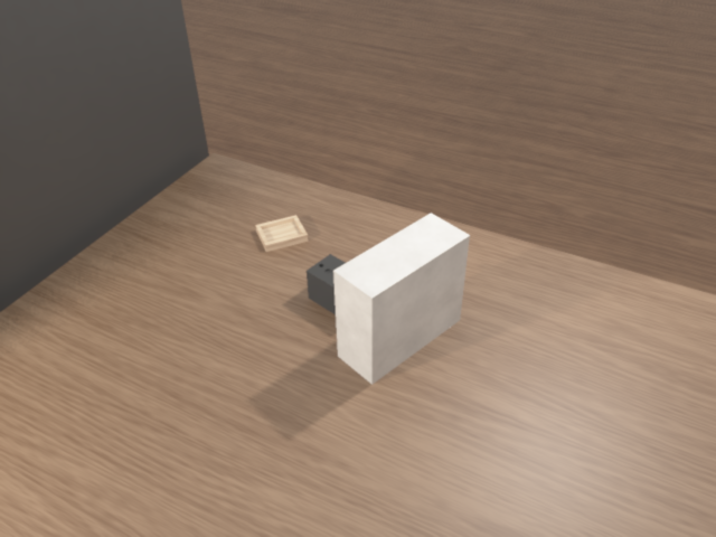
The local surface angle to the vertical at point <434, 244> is 90°.
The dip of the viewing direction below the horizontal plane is 40°.
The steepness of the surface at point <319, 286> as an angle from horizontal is 90°.
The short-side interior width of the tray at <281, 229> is 0.05 m.
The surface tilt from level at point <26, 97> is 90°.
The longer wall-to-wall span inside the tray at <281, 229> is 0.06 m.
